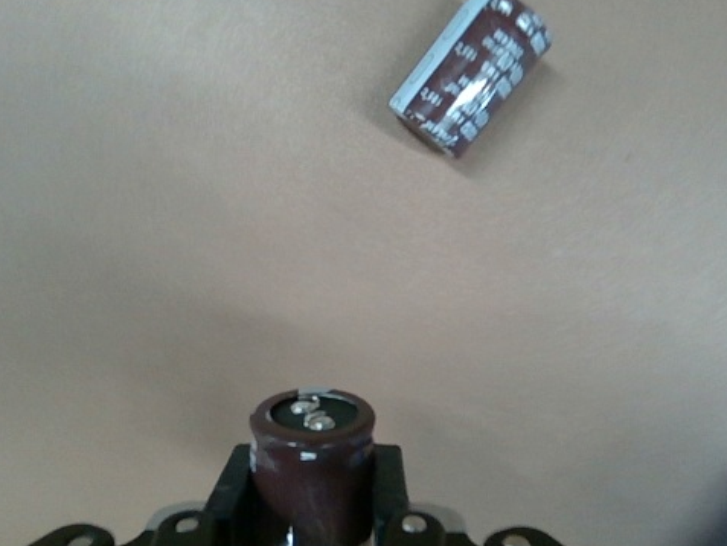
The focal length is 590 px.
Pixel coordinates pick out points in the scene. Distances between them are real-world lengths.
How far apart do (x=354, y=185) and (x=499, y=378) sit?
0.286 ft

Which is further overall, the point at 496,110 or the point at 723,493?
the point at 723,493

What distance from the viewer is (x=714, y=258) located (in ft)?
0.67

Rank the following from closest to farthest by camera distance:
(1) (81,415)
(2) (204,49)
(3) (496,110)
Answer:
(3) (496,110)
(2) (204,49)
(1) (81,415)

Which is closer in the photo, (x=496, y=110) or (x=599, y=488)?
(x=496, y=110)

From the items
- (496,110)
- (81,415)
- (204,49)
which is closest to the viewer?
(496,110)

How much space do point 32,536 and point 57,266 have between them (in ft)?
0.37

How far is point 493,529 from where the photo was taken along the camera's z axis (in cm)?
22.2

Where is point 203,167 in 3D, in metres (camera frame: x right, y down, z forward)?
(-0.058, -0.038, 0.213)

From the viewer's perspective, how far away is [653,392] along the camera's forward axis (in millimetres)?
211

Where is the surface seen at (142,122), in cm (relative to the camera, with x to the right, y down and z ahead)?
(-8.0, -5.5, 21.3)

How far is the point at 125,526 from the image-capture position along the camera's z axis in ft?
0.77

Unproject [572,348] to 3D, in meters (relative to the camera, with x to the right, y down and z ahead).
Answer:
(0.074, 0.027, 0.211)

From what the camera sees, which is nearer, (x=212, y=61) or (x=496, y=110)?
(x=496, y=110)

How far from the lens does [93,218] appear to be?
0.22 metres

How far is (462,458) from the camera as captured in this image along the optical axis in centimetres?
21.9

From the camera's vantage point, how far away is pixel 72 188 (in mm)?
218

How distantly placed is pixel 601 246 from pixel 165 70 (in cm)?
16.6

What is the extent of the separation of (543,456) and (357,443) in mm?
117

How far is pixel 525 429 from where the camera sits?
21.6 centimetres

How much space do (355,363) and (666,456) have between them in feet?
0.39

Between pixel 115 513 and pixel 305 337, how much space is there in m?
0.11

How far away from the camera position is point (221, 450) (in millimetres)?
226
